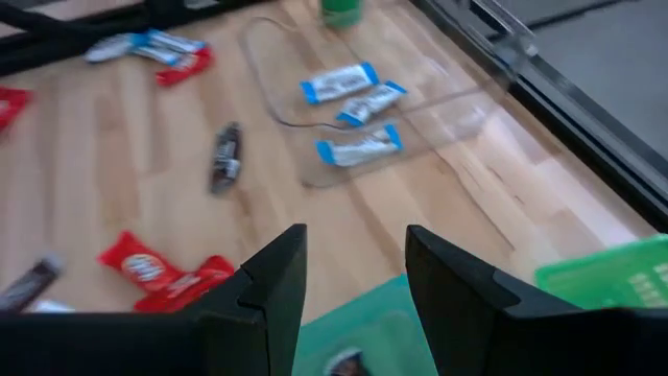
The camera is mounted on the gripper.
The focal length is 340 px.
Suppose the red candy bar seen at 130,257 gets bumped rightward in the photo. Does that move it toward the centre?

yes

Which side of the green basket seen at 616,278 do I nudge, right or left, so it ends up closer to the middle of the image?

right

